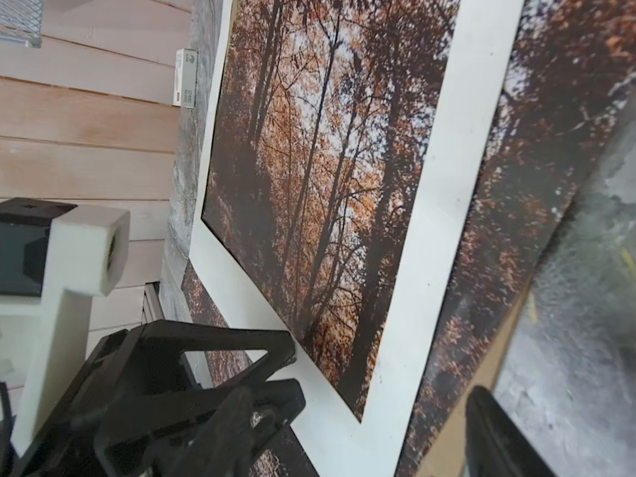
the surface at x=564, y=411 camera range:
4 in
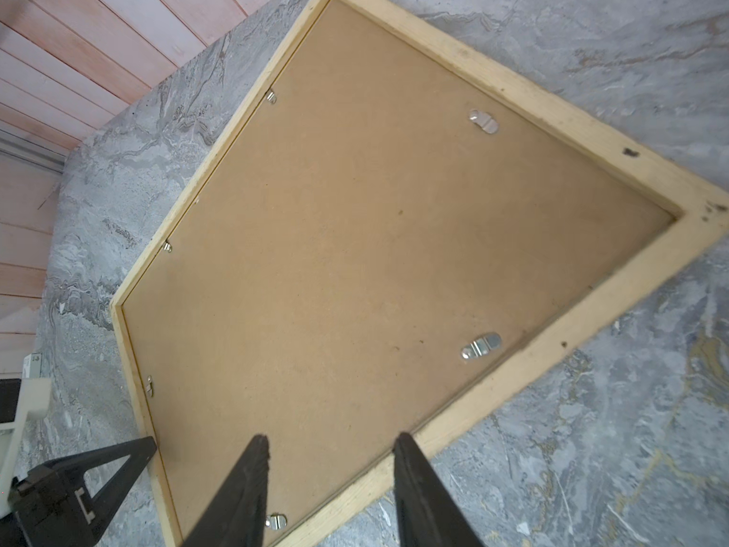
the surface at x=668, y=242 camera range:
6 in
